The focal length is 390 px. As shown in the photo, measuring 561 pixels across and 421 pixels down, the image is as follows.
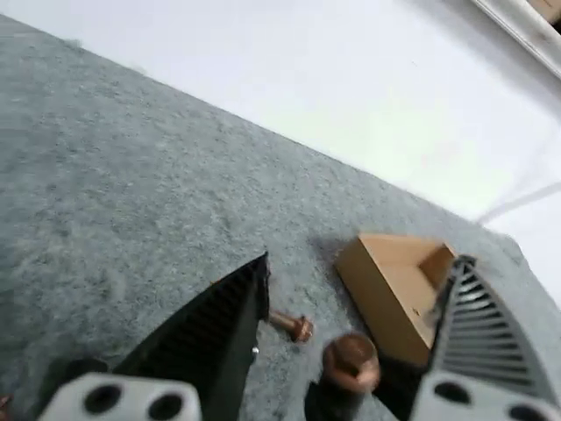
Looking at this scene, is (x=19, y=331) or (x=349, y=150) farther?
(x=349, y=150)

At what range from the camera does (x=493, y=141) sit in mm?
585

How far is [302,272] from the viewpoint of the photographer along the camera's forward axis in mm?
333

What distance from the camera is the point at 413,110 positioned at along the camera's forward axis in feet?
1.71

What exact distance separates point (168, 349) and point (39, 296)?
0.15m

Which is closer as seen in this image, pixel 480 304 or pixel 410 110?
pixel 480 304

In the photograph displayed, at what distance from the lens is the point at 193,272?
0.27 m

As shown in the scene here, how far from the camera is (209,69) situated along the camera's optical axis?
16.95 inches

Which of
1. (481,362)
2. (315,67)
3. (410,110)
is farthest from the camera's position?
(410,110)

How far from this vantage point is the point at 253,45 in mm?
422

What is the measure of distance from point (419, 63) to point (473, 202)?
0.30 m

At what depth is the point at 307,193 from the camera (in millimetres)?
433

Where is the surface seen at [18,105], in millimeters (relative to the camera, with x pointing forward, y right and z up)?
(288, -190, 76)

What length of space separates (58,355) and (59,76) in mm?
250

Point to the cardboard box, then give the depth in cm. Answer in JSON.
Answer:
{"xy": [386, 282], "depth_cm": 31.5}

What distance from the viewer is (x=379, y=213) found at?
1.645ft

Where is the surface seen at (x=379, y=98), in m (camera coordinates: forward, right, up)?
(0.496, 0.125, 0.141)

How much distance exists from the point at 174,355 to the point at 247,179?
0.30 m
